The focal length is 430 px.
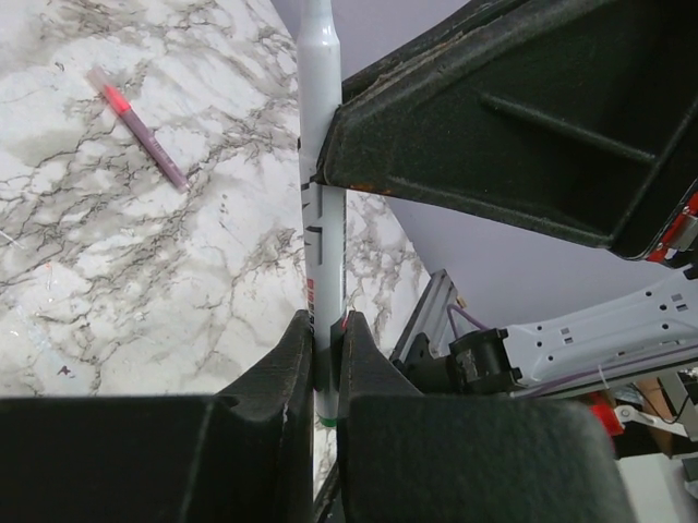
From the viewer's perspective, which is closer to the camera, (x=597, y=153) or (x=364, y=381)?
(x=364, y=381)

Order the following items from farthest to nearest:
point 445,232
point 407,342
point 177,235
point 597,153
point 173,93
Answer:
point 445,232 > point 407,342 > point 173,93 > point 177,235 > point 597,153

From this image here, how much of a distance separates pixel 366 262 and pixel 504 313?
0.362 meters

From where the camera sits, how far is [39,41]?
332mm

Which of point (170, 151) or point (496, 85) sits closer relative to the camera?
point (496, 85)

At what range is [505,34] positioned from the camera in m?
0.083

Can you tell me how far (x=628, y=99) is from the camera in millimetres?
104

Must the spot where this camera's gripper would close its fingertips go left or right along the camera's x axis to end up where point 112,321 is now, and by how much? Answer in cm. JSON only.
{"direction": "left", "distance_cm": 15.9}

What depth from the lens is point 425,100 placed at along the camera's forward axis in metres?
0.084

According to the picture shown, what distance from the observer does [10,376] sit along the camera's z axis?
0.773 feet

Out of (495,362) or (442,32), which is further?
(495,362)

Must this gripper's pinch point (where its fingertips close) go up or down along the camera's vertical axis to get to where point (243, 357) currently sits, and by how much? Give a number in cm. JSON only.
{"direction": "down", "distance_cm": 6.1}

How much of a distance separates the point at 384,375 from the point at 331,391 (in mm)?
14

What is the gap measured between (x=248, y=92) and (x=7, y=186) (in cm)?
33.5

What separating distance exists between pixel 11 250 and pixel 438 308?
2.060 ft

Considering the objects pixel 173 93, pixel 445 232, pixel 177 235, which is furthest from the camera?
pixel 445 232

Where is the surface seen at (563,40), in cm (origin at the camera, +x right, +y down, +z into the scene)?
(4.5, -4.8, 9.0)

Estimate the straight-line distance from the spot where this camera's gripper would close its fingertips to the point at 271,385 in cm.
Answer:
6.6

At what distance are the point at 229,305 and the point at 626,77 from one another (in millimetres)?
342

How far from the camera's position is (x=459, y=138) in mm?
91

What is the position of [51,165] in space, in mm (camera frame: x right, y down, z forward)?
(-214, -73, 301)

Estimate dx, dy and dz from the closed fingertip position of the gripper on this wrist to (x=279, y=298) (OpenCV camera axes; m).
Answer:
(-0.068, 0.013, 0.291)

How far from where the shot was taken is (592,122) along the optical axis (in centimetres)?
10.5

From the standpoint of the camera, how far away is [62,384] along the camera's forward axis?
25.4cm

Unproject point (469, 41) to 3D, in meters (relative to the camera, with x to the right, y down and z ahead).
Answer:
(0.023, -0.045, 0.084)

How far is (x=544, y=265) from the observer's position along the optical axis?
0.770 m

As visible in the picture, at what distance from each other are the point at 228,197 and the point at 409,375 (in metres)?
0.325
